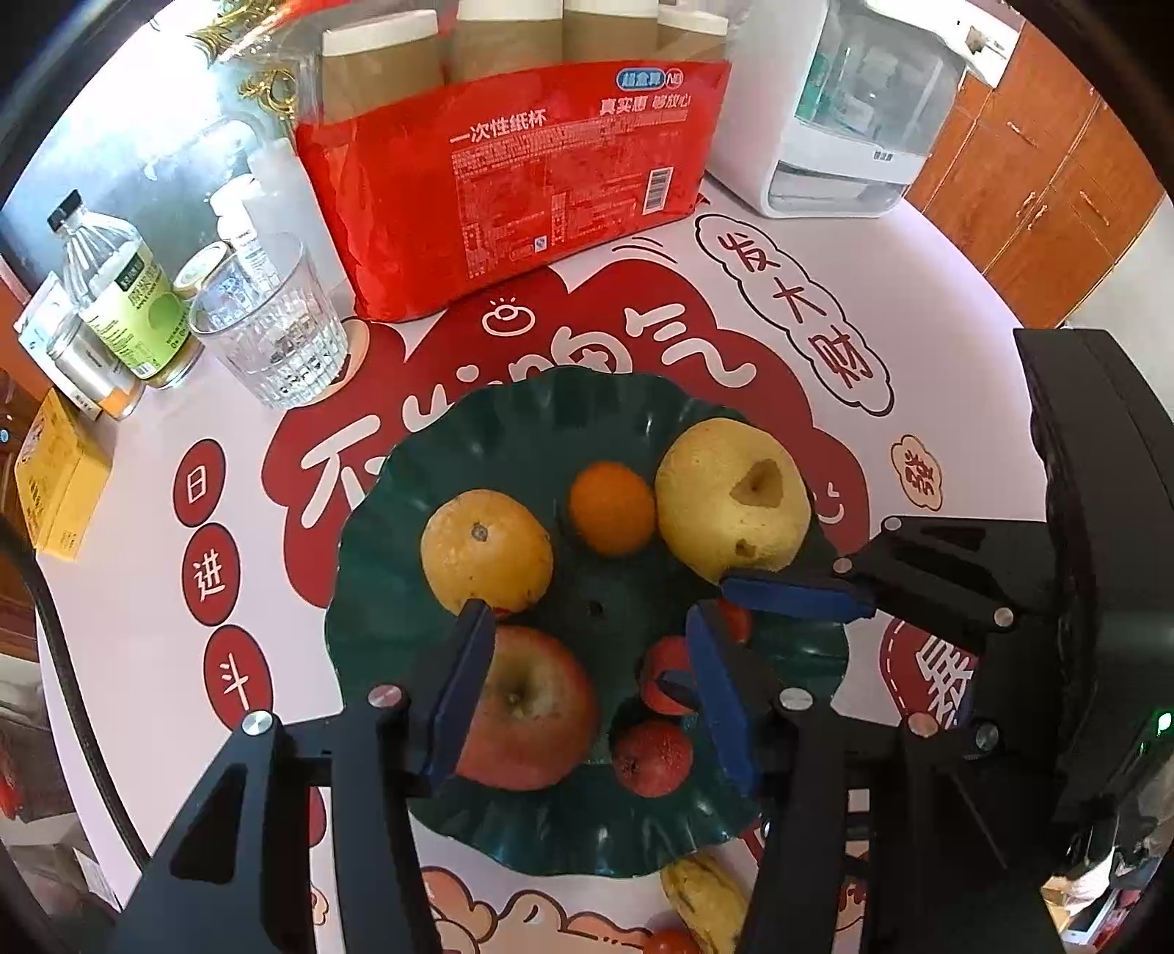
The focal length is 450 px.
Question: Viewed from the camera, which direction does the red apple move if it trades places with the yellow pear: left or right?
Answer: right

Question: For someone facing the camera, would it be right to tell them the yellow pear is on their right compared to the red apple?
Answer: no

